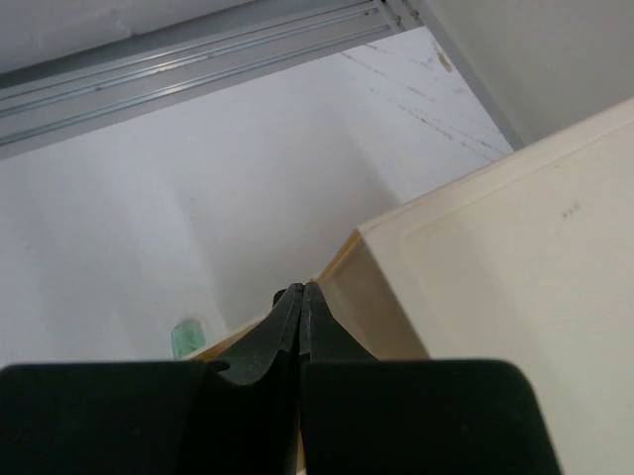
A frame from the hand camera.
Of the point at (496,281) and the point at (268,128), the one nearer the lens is the point at (496,281).
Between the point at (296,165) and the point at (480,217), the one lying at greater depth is the point at (296,165).
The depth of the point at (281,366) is 0.074 metres.
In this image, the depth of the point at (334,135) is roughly 0.415 metres.
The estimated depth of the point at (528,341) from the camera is 0.122 metres.
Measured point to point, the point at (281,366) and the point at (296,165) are 0.337 metres apart.
